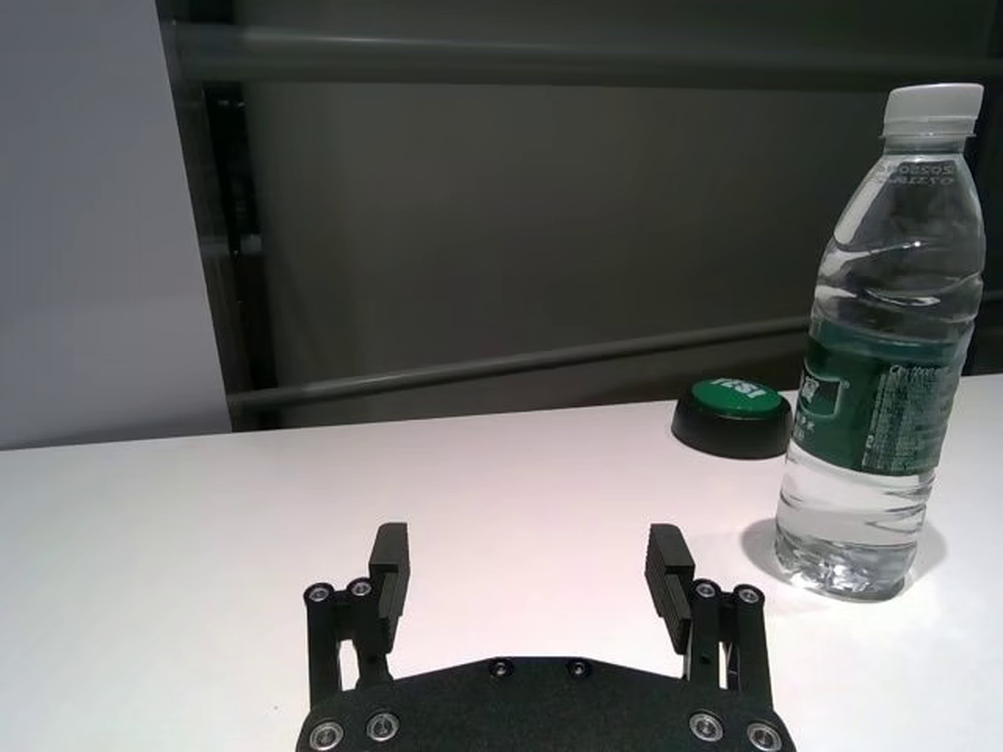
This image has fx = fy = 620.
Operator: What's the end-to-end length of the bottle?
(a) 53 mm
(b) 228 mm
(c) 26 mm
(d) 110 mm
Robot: b
